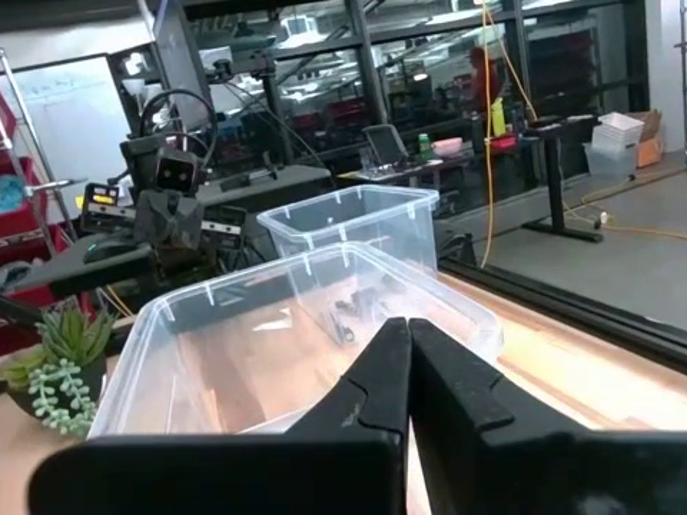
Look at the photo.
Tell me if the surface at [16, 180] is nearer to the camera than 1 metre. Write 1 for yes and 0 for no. 0
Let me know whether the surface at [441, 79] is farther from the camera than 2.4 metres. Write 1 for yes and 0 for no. 1
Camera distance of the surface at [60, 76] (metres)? 2.83 metres.
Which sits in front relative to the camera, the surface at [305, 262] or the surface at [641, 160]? The surface at [305, 262].
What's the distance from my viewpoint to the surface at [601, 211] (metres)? 3.51 metres.
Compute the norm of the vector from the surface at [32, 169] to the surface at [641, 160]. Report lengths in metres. 4.69 metres.
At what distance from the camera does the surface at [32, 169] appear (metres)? 2.45 metres.
